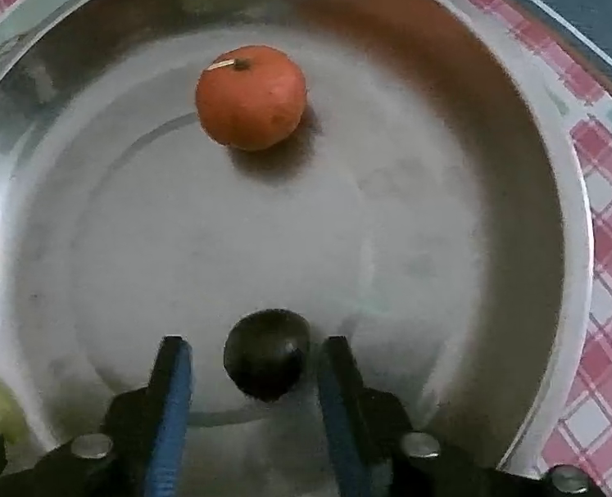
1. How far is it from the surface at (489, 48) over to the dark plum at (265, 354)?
About 0.109 m
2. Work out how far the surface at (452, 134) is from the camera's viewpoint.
About 0.157 m
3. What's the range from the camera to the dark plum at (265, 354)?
About 0.132 m
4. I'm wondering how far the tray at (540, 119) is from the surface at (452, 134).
About 0.036 m
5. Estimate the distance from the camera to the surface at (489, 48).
About 0.134 m
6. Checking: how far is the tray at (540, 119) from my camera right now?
About 0.126 m
